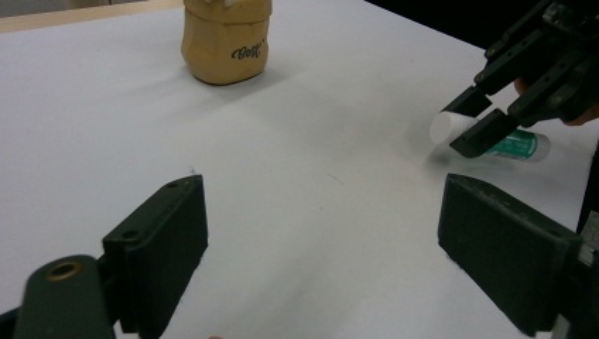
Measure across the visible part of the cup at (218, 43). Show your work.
Real span ≈ 7.8 cm
Endpoints: (182, 43), (267, 43)
Apparent span = 267 - 182 = 85 px
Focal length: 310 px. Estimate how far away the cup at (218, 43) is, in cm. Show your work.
Depth = focal length * real span / apparent span = 310 * 7.8 / 85 = 28.4 cm
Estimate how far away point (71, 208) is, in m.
0.18
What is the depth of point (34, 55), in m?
0.28
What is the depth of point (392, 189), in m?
0.23
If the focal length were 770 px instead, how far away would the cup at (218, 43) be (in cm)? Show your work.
Depth = focal length * real span / apparent span = 770 * 7.8 / 85 = 70.7 cm
